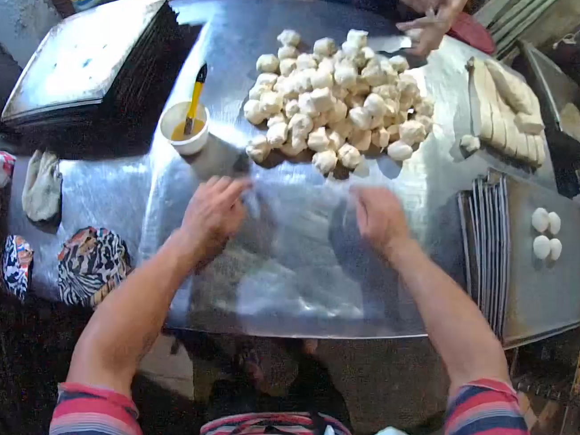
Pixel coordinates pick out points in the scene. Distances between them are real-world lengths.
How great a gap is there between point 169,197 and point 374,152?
0.428 metres

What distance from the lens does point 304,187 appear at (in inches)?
20.64

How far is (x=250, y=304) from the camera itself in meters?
0.457

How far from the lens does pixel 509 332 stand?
1.141ft

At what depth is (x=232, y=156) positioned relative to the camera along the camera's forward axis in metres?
0.532

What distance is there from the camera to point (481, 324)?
0.270 meters

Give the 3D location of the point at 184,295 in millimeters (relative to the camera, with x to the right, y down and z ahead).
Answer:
(-190, 134, 450)

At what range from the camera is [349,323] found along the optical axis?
45.5 cm

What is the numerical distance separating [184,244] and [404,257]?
35.7cm

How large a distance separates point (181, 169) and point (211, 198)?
0.143 meters

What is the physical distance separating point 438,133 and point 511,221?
0.910ft

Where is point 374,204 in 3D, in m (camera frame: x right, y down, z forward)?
(0.147, -0.025, 0.462)

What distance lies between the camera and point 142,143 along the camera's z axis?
52.7 centimetres

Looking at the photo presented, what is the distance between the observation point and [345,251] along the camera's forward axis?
50.6cm

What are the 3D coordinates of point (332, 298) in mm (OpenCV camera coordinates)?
(75, 144, 472)

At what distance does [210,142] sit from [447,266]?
55.6cm

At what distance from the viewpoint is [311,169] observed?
20.90 inches
